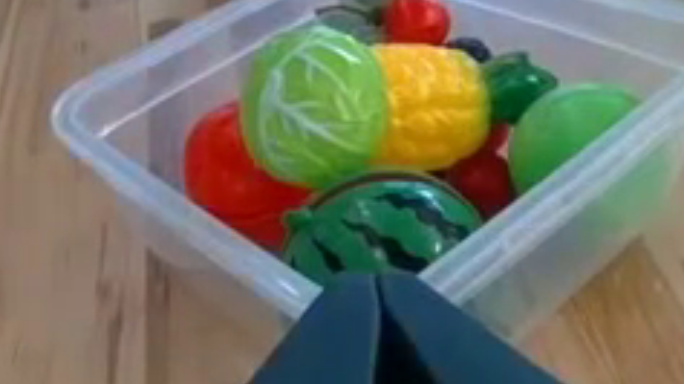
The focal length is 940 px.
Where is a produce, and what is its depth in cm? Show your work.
Position in the image: (382, 220)
Endpoints: (290, 234), (473, 212)
Size in the image = sqrt((473 - 290)**2 + (234 - 212)**2) = 184 px
Physical size ~ 5.3 cm
Depth = focal length * physical size / size in the image = 940 * 5.3 / 184 = 27.1 cm
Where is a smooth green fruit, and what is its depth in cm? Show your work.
Position in the image: (581, 108)
Endpoints: (510, 162), (611, 85)
Size in the image = sqrt((611 - 510)**2 + (162 - 85)**2) = 127 px
Physical size ~ 4.2 cm
Depth = focal length * physical size / size in the image = 940 * 4.2 / 127 = 31.1 cm
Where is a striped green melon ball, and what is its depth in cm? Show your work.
Position in the image: (313, 102)
Endpoints: (290, 180), (339, 32)
Size in the image = sqrt((339 - 290)**2 + (180 - 32)**2) = 156 px
Physical size ~ 4.8 cm
Depth = focal length * physical size / size in the image = 940 * 4.8 / 156 = 28.9 cm
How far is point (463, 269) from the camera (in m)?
0.23
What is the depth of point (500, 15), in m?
0.37
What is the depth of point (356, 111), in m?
0.28
